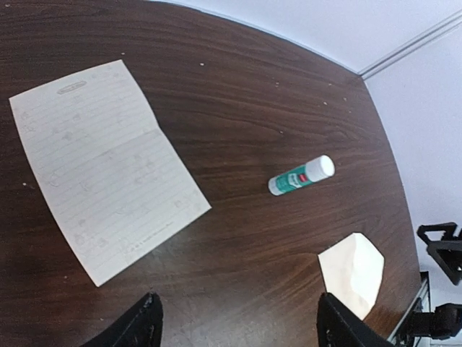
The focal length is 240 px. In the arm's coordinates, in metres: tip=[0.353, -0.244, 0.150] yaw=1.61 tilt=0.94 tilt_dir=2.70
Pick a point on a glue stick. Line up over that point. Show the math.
Glue stick: at (318, 169)
Going straight down, the gripper lands at: (158, 284)
Offset right in the image ~ 0.135 m
Offset up in the image ~ 0.118 m
Image right, in the arm's axes = (cos(yaw), sin(yaw)) = (cos(1.61), sin(1.61)) = (-0.039, 0.999)
Image up, in the arm's axes = (-sin(yaw), cos(yaw)) = (-0.999, -0.039)
Move = offset right * image right + offset up * image up = 0.135 * (-0.039, 0.999) + 0.118 * (-0.999, -0.039) = (-0.123, 0.130) m
New position = tip + move = (0.353, -0.244) + (-0.123, 0.130) = (0.230, -0.114) m
Length of the move = sqrt((-0.123)**2 + 0.130**2) = 0.179 m
Lined up before moving (within 0.02 m)? 0.179 >= 0.02, so no
